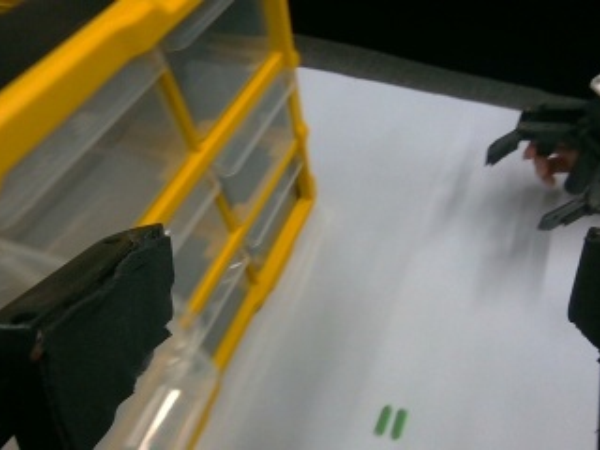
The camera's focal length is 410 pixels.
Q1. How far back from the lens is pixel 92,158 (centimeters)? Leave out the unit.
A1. 20.5

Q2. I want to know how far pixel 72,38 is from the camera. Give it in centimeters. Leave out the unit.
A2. 18.4

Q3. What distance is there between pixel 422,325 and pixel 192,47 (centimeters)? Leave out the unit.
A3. 32.4

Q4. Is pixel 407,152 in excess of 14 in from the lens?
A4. yes

